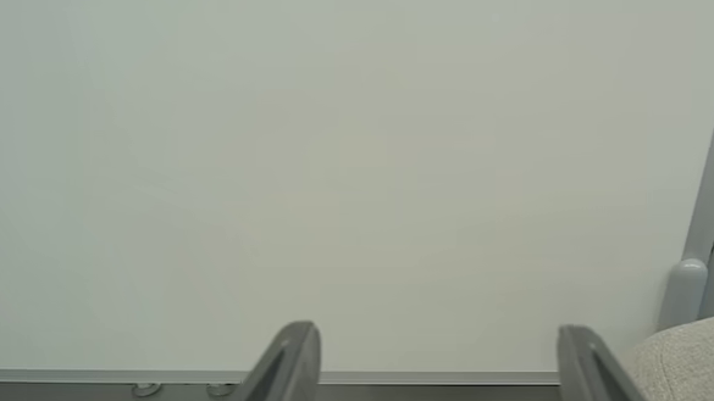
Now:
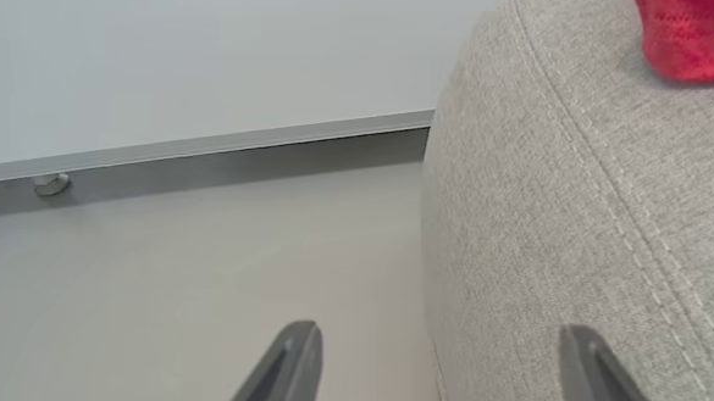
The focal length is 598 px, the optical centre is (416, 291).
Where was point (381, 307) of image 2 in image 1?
out of view
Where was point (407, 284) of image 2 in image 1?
out of view
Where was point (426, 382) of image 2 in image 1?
out of view
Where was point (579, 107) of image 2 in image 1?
out of view
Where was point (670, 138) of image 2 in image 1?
out of view
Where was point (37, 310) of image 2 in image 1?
out of view
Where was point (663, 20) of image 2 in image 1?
out of view
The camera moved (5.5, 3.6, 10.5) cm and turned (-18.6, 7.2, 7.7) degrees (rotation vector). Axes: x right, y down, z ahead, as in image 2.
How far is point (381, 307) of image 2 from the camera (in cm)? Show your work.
In image 1: out of view, so can't triangulate
Estimated depth ≈ 56.1 cm
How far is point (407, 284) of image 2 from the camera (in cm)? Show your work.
In image 1: out of view, so can't triangulate
Estimated depth ≈ 57.6 cm
